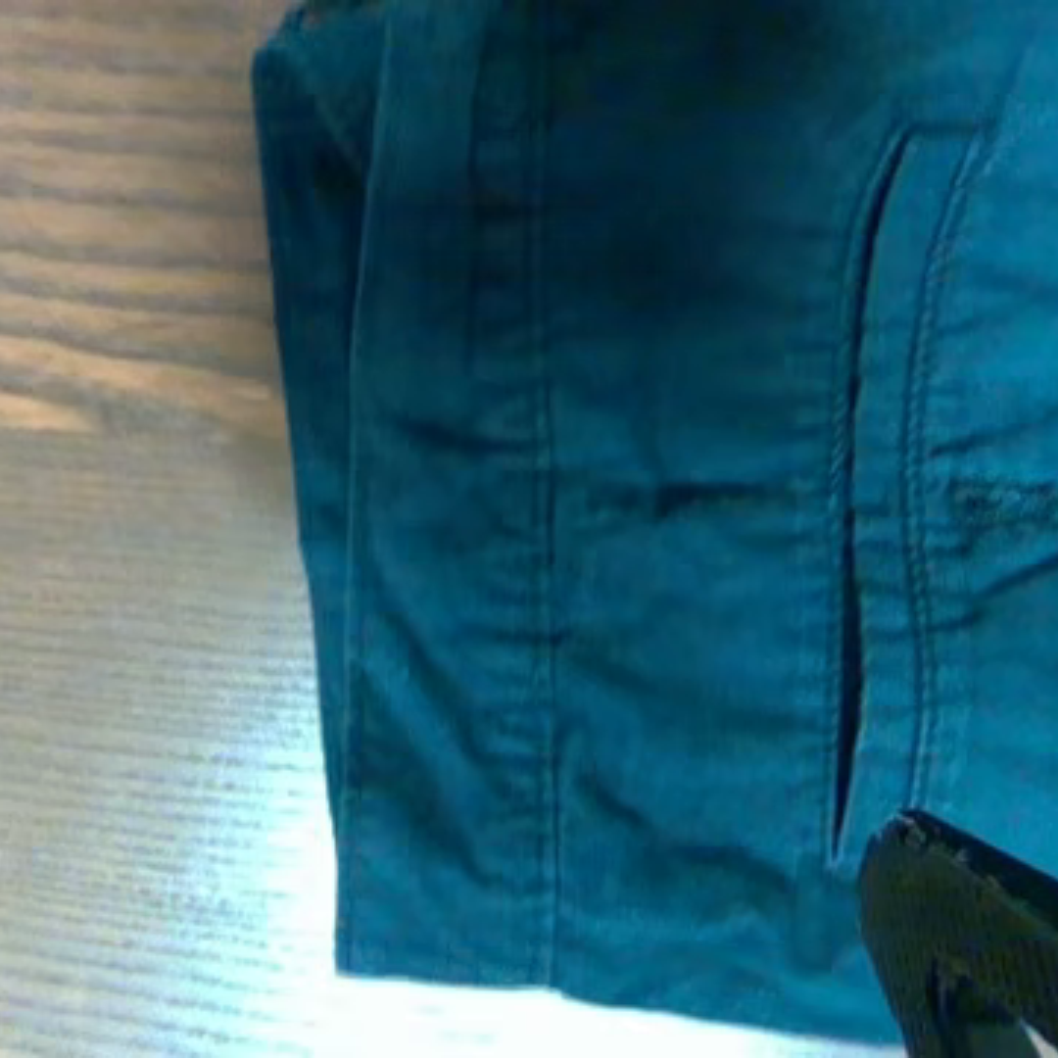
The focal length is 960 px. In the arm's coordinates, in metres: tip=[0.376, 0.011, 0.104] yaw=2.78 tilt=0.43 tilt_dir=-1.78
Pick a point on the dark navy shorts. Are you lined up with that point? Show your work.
Dark navy shorts: at (815, 304)
Going straight down, the gripper lands at: (445, 671)
Error right in the image ≈ 0.077 m
Error up in the image ≈ 0.080 m
Image right, in the arm's axes = (cos(yaw), sin(yaw)) = (cos(2.78), sin(2.78)) = (-0.935, 0.354)
Image up, in the arm's axes = (-sin(yaw), cos(yaw)) = (-0.354, -0.935)
Move = error right × image right + error up × image up = 0.077 × (-0.935, 0.354) + 0.080 × (-0.354, -0.935) = (-0.100, -0.048) m
Target = tip + move = (0.376, 0.011) + (-0.100, -0.048) = (0.276, -0.037) m
Distance to move = √((-0.100)² + (-0.048)²) = 0.111 m
Lined up (within 0.02 m)? 0.111 ≥ 0.02, so no
